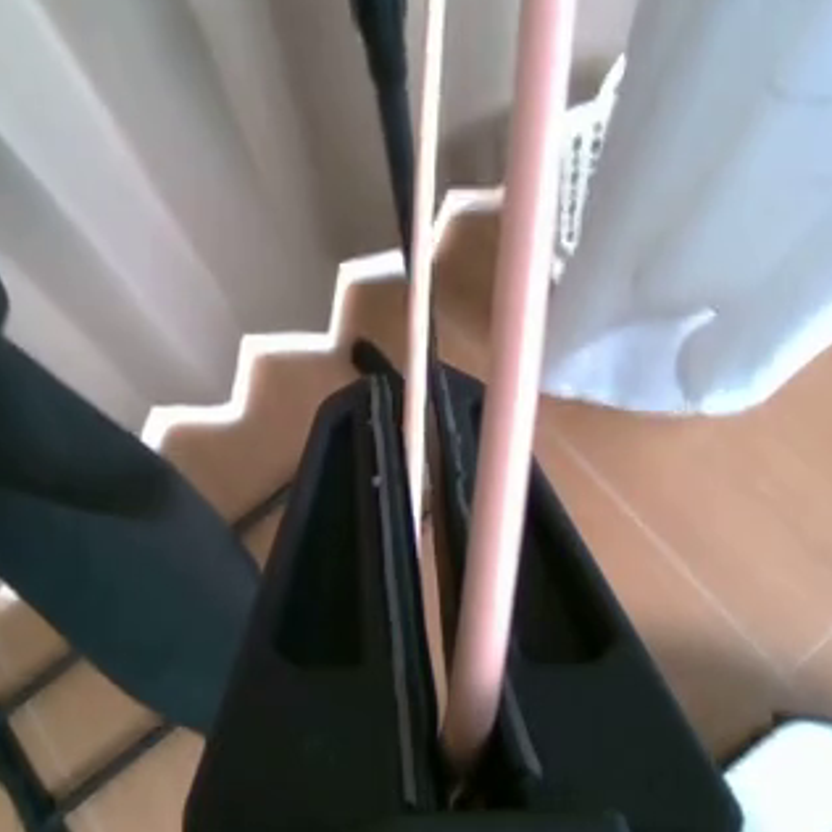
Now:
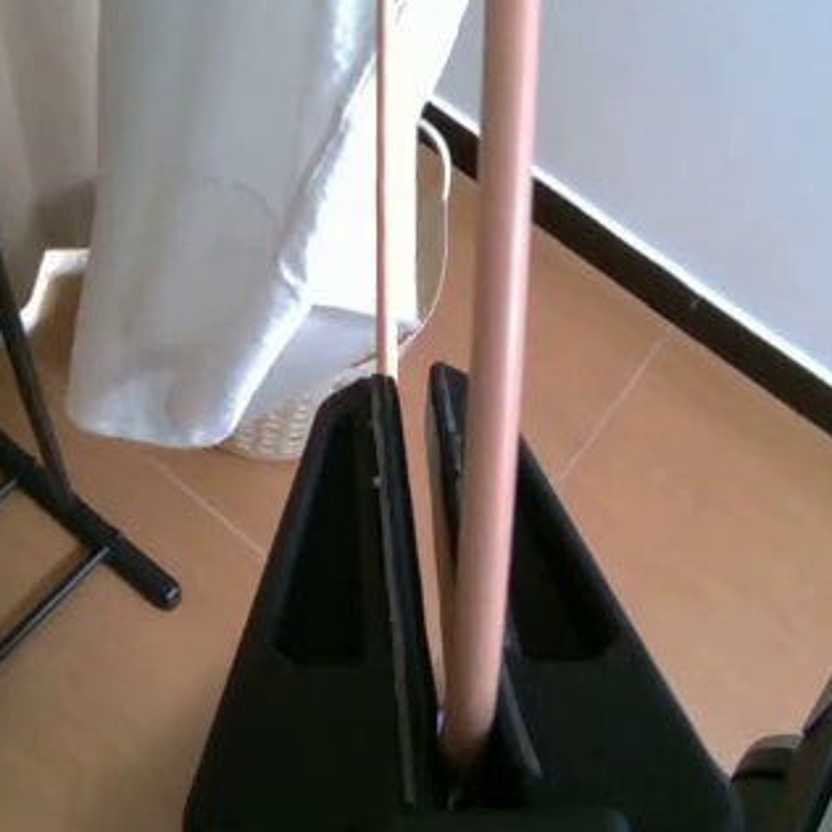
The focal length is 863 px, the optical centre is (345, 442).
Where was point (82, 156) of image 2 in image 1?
[503, 85]
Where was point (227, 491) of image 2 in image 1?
[598, 445]
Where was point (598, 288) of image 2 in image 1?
out of view
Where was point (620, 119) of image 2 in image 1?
out of view
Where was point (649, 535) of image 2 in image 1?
out of view
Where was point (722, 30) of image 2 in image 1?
out of view
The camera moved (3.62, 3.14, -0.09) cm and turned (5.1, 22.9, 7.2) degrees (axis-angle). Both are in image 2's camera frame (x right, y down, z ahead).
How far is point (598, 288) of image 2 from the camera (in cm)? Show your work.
Match in image 1: out of view, so can't triangulate
Estimated depth ~ 162.8 cm
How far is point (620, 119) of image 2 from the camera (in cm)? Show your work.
Match in image 1: out of view, so can't triangulate
Estimated depth ~ 139.3 cm
